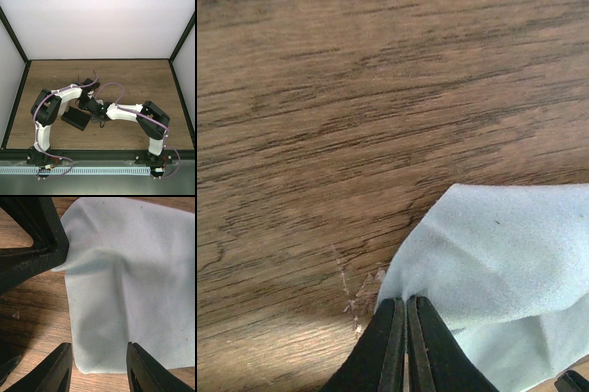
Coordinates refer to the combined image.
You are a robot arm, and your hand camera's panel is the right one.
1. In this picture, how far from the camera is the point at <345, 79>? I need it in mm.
roughly 64 mm
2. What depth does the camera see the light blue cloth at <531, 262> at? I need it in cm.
roughly 8.3 cm
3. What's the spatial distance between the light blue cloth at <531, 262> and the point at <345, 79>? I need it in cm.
roughly 6.5 cm
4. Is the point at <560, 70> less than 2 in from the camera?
no
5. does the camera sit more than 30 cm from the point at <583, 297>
no
